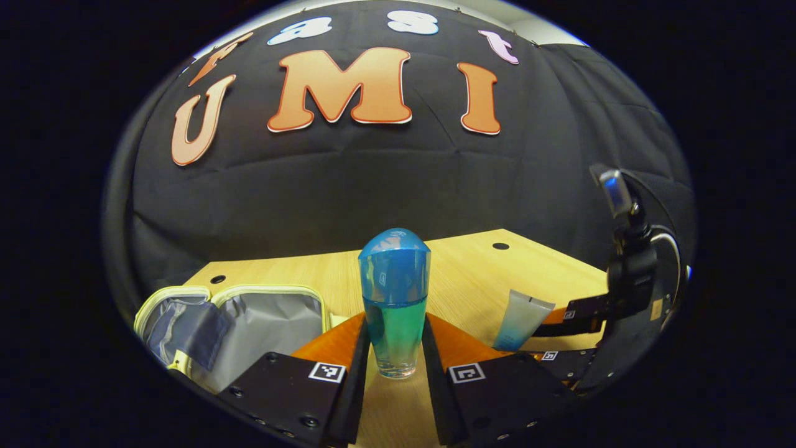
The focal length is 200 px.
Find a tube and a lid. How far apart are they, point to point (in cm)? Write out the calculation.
Tube: at (529, 310), depth ≈ 14.6 cm
Lid: at (396, 254), depth ≈ 9.4 cm
Offset across the image ≈ 15.0 cm
Depth offset = 14.6 − 9.4 = 5.2 cm
Straight-line distance = √(offset across the image² + depth offset²) = √(15.0² + 5.2²) = 15.9 cm
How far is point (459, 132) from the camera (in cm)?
51.5
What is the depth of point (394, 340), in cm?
10.7
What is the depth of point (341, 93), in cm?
39.4
